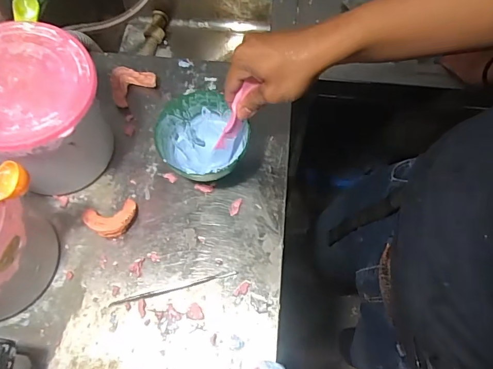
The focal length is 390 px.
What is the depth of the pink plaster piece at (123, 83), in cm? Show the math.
Edge pixels: (110, 84), (156, 84)
Real size across the view ~ 7.2 cm
Size in the image = 156 - 110 = 46 px
Depth = focal length * real size / size in the image = 390 * 7.2 / 46 = 61.0 cm
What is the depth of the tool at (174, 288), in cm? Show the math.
Edge pixels: (108, 305), (237, 272)
Real size across the view ~ 16.7 cm
Size in the image = sqrt((237 - 108)**2 + (305 - 272)**2) = 133 px
Depth = focal length * real size / size in the image = 390 * 16.7 / 133 = 49.0 cm
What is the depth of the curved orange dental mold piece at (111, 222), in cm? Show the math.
Edge pixels: (83, 222), (137, 207)
Real size across the view ~ 7.4 cm
Size in the image = sqrt((137 - 83)**2 + (222 - 207)**2) = 56 px
Depth = focal length * real size / size in the image = 390 * 7.4 / 56 = 51.5 cm
